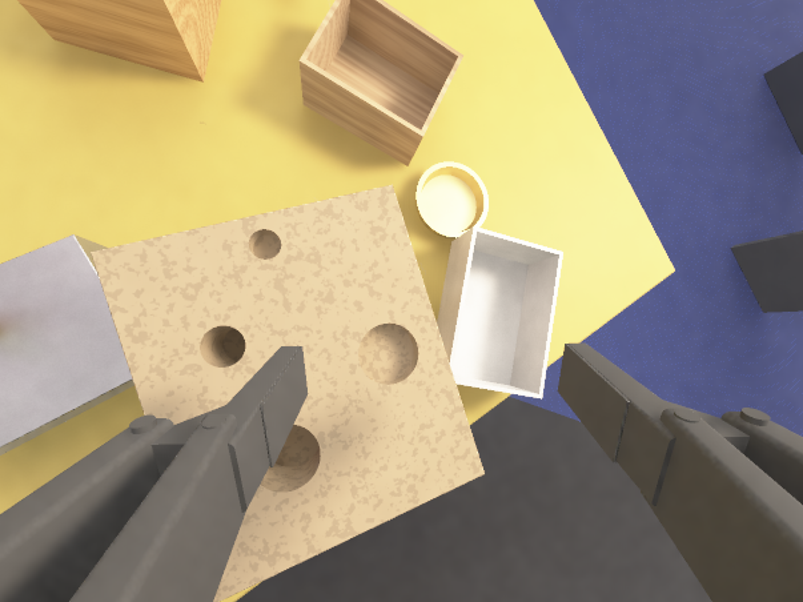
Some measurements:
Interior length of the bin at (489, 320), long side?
0.096m

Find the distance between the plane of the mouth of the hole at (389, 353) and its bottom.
0.009m

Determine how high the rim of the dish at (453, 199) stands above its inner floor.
0.009m

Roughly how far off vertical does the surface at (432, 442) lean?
90 degrees

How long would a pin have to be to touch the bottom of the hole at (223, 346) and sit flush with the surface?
0.033m

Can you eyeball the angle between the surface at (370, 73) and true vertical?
90 degrees

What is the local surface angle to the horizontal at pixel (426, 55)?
90 degrees

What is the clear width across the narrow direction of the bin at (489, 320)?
0.063m

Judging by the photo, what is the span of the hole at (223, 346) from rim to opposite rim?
0.018m

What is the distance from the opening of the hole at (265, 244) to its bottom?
0.009m

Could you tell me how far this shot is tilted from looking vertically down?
14 degrees

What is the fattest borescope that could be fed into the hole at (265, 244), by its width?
0.014m

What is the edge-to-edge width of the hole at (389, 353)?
0.029m

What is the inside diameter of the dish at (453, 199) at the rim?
0.049m

